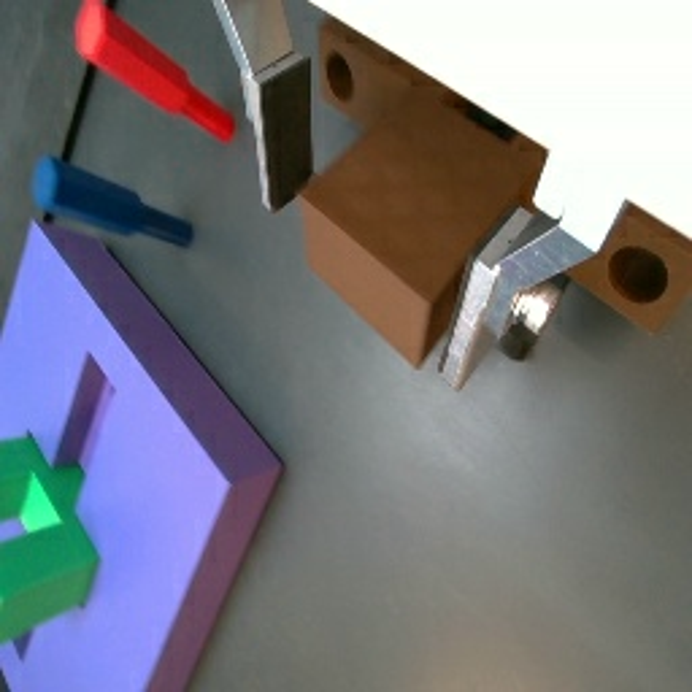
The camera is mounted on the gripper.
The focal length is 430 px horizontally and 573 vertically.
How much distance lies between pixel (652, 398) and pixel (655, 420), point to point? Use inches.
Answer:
0.3
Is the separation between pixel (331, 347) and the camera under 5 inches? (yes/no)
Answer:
no
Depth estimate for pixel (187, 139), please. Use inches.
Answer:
12.5
